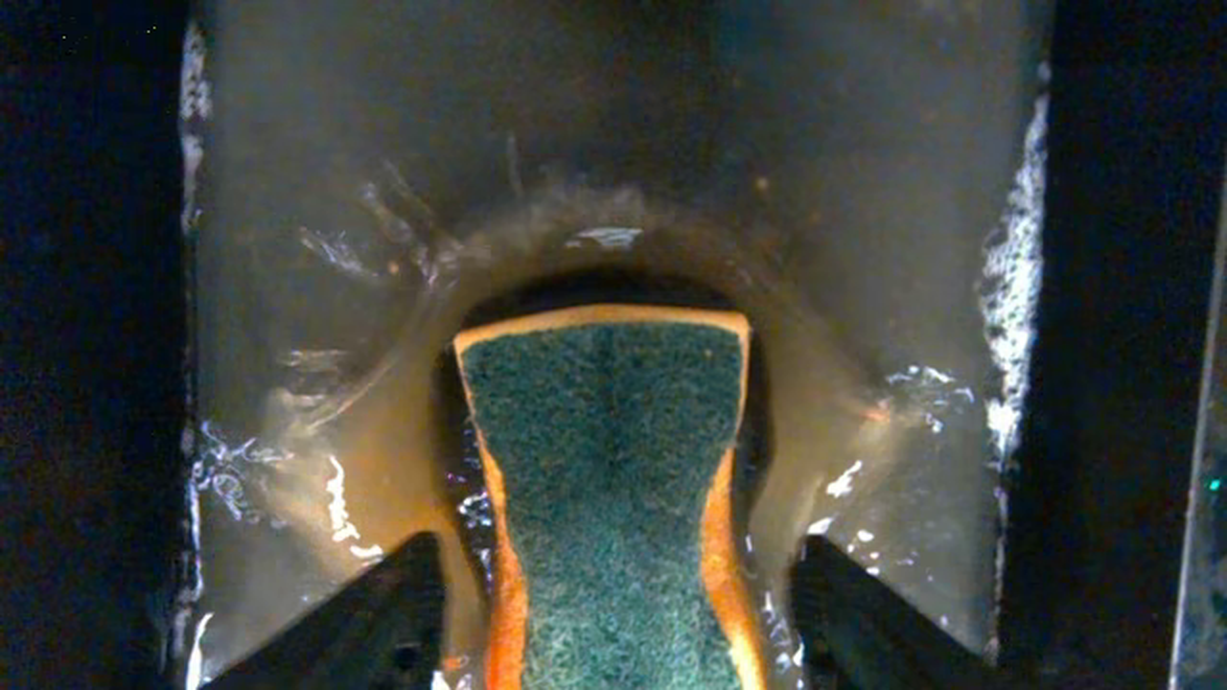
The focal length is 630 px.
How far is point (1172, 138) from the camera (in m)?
0.106
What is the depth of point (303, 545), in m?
0.128
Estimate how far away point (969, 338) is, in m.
0.134
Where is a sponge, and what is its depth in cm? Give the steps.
Pixel: (602, 382)
Endpoints: (493, 505), (728, 494)
Apparent size = √((728 − 493)² + (505 − 494)²) = 235 px
Physical size ≈ 4.1 cm
Distance = focal length × physical size / apparent size = 630 × 4.1 / 235 = 11.0 cm
